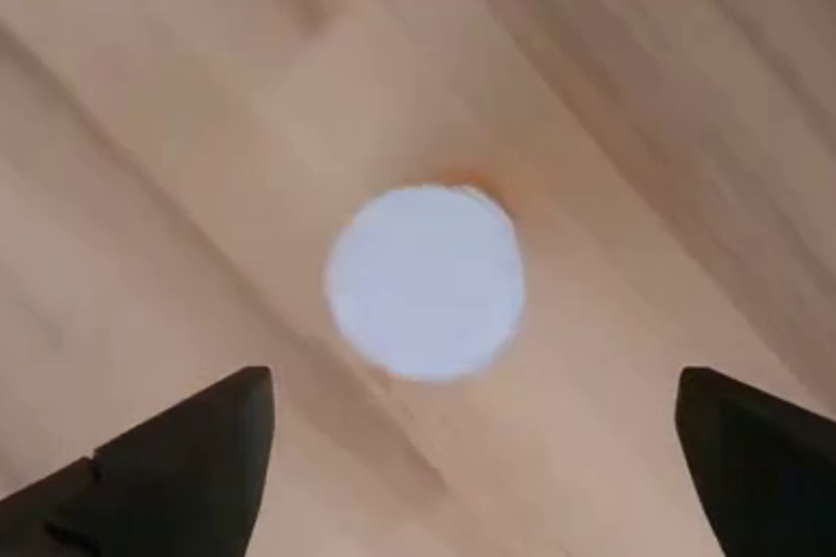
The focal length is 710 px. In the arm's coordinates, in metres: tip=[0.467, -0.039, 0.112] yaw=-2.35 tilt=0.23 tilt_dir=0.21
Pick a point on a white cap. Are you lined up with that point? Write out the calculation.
White cap: pixel (423, 285)
Spot straight below the gripper: (506, 310)
Gap right in the image ~ -0.018 m
Gap up in the image ~ 0.004 m
Image right, in the arm's axes = (cos(yaw), sin(yaw)) = (cos(-2.35), sin(-2.35)) = (-0.703, -0.711)
Image up, in the arm's axes = (-sin(yaw), cos(yaw)) = (0.711, -0.703)
Move = gap right * image right + gap up * image up = -0.018 * (-0.703, -0.711) + 0.004 * (0.711, -0.703) = (0.015, 0.010) m
Goal = tip + move = (0.467, -0.039) + (0.015, 0.010) = (0.482, -0.029) m
Distance to move = sqrt(0.015**2 + 0.010**2) = 0.018 m
Lined up (within 0.02 m)? 0.018 < 0.02, so yes
